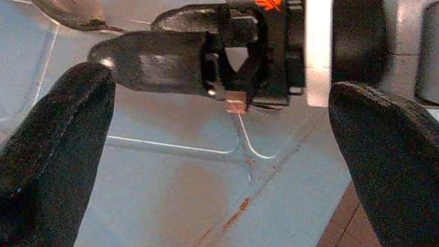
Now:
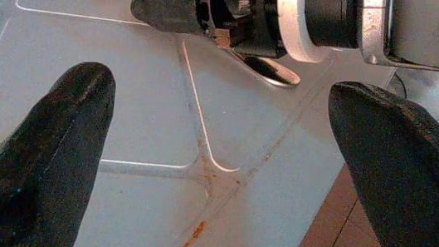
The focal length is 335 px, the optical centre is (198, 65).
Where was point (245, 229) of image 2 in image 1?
[283, 206]
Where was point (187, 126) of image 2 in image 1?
[227, 119]
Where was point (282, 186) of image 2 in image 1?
[312, 173]
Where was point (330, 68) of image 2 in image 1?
hidden
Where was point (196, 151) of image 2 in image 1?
[236, 140]
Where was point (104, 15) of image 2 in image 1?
[144, 19]
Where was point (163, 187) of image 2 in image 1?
[211, 168]
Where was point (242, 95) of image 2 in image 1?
hidden
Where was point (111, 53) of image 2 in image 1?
hidden
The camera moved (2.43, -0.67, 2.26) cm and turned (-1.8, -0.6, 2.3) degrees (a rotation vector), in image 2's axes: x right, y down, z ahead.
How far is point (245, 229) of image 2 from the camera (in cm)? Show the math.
Match in image 1: (283, 206)
Lens distortion: small
Corrected for the turn = (283, 206) rotated by (1.8, 0.6, -2.3) degrees = (291, 191)
Parallax in x = 291 - 245 = 46 px
Pixels from centre = 291 - 198 = 93 px
Depth = (focal length × move right - pixels from centre × move ahead) / parallax = (335 × 2.43 - 93 × 2.26) / 46 = (814.05 - 210.18) / 46 = 603.87 / 46 = 13.1 cm
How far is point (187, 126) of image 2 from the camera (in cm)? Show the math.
Match in image 1: (227, 119)
Lens distortion: small
Corrected for the turn = (227, 119) rotated by (1.8, 0.6, -2.3) degrees = (232, 107)
Parallax in x = 232 - 187 = 45 px
Pixels from centre = 232 - 198 = 34 px
Depth = (focal length × move right - pixels from centre × move ahead) / parallax = (335 × 2.43 - 34 × 2.26) / 45 = (814.05 - 76.84) / 45 = 737.21 / 45 = 16.4 cm
